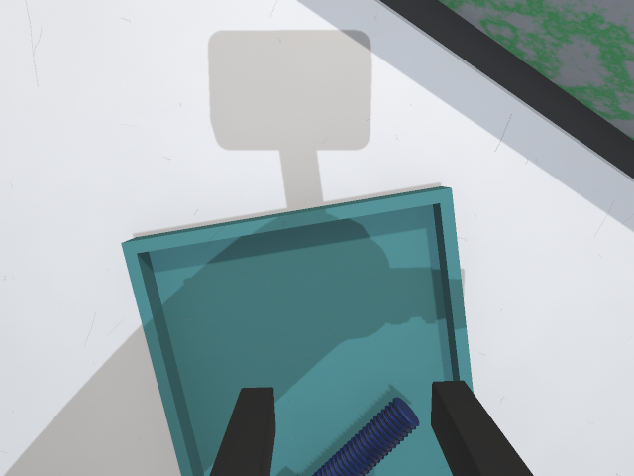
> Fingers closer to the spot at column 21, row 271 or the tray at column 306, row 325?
the tray at column 306, row 325
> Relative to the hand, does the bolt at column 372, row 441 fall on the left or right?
right
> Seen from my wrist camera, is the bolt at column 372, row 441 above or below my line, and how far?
down 52 millimeters
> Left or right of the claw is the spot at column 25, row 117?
left
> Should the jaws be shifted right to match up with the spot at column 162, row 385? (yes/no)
no
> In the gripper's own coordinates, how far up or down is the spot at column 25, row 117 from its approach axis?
up 90 millimeters
